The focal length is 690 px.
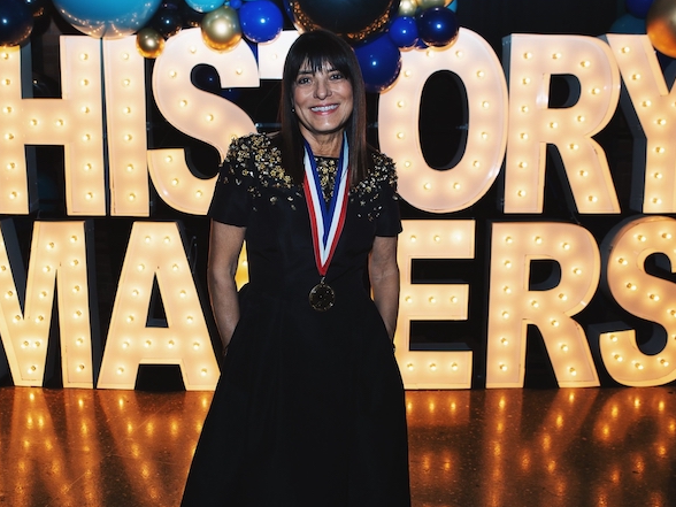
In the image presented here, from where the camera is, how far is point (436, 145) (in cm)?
496

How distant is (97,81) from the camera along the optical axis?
3.62 m

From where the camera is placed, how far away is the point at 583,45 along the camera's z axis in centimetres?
370

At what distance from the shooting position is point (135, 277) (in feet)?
12.1

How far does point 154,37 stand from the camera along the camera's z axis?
3.49 meters

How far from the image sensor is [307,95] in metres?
1.73

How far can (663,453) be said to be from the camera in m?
3.16

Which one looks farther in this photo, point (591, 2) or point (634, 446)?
point (591, 2)

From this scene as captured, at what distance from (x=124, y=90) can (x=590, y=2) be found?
293 centimetres

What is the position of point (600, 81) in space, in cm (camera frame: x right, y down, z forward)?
(139, -91, 372)

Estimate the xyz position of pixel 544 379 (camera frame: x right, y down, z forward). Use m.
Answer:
(1.16, 0.71, 3.98)

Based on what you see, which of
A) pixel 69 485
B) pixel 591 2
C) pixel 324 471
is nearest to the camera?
pixel 324 471

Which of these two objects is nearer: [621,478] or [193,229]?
[621,478]

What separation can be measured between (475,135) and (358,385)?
2.25 metres

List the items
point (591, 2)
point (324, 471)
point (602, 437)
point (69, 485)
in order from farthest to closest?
point (591, 2) → point (602, 437) → point (69, 485) → point (324, 471)

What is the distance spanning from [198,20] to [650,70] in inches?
94.7

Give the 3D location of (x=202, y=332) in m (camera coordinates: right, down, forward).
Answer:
(-0.73, 0.43, 3.70)

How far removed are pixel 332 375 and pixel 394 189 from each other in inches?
22.0

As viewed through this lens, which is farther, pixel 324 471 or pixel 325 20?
pixel 325 20

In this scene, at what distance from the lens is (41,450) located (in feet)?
10.0

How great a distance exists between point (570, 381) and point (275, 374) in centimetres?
261

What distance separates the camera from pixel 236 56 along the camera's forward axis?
3576 mm

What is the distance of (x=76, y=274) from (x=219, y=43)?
144 cm
